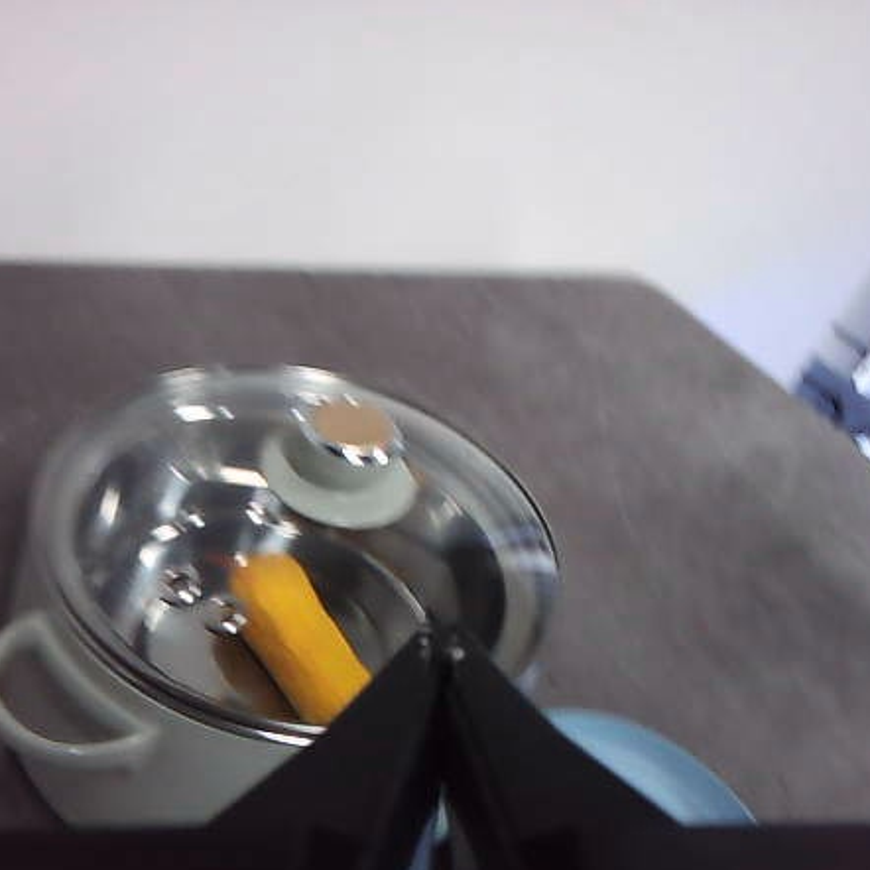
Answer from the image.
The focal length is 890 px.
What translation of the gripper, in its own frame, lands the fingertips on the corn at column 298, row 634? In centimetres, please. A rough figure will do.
7 cm to the left, then 15 cm down, then 26 cm forward
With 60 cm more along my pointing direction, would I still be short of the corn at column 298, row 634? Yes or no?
no
